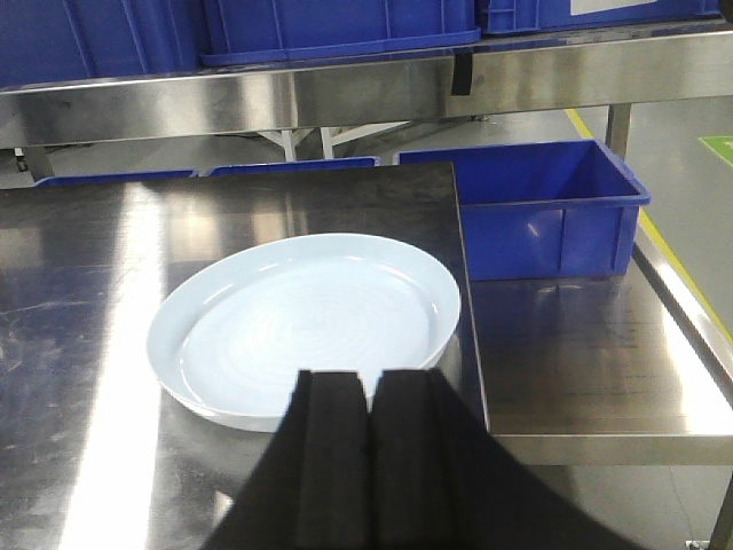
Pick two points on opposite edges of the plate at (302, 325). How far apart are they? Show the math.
Actual span ≈ 17.7 cm
Edges: (157, 375), (451, 275)
Span in the image = √((451 − 157)² + (375 − 275)²) = 311 px
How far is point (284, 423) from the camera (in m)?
0.10
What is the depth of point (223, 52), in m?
0.71
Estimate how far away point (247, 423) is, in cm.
27.0
